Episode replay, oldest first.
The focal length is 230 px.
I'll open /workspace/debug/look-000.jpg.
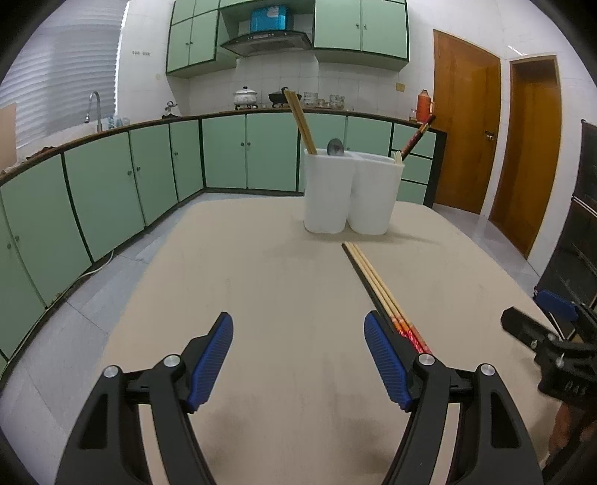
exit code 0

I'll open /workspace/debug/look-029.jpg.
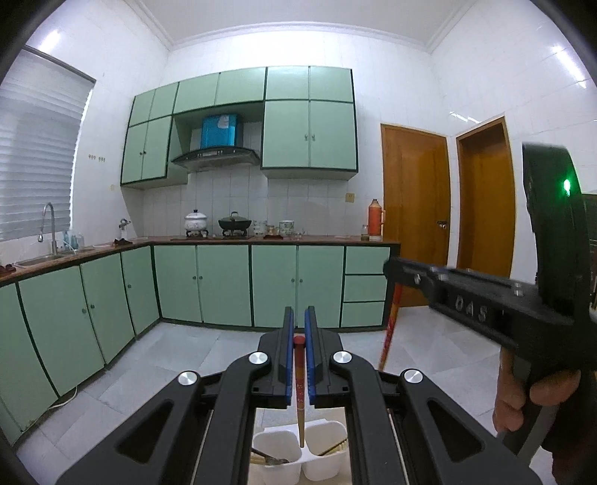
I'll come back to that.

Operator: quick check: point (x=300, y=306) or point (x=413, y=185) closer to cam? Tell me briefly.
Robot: It looks like point (x=300, y=306) is nearer.
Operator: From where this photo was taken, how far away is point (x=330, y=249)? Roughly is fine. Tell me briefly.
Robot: Its depth is about 69 inches.
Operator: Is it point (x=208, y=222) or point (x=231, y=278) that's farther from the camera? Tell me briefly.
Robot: That's point (x=208, y=222).
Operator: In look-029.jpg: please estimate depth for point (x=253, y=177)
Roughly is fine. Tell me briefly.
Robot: About 86 inches.
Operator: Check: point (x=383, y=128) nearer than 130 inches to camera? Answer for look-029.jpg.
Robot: yep
